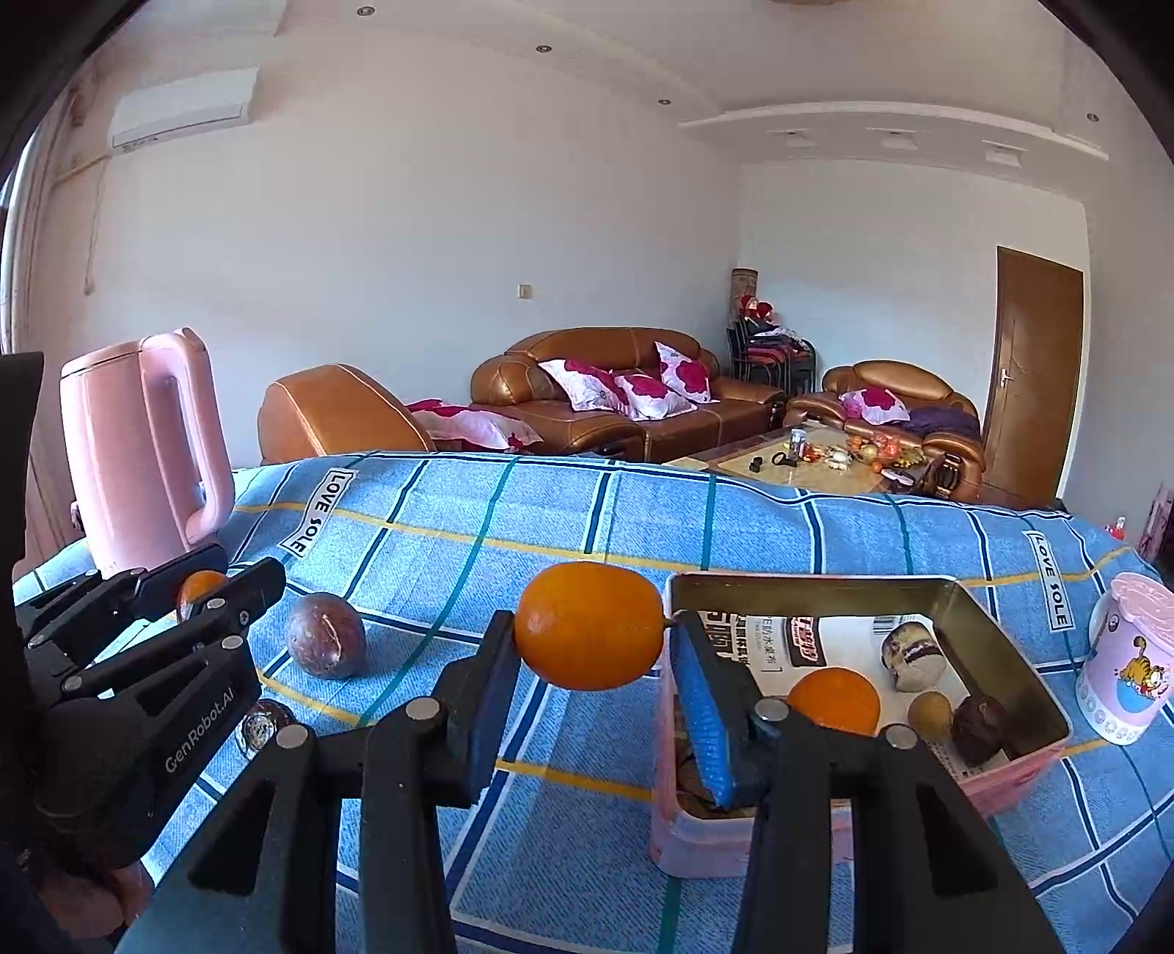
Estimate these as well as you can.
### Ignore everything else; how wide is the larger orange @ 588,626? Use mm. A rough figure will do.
37 millimetres.

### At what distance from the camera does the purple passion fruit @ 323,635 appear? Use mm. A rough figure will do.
191 millimetres.

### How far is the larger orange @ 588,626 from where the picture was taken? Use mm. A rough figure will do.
103 millimetres.

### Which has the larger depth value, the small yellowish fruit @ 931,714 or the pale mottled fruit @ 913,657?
The pale mottled fruit.

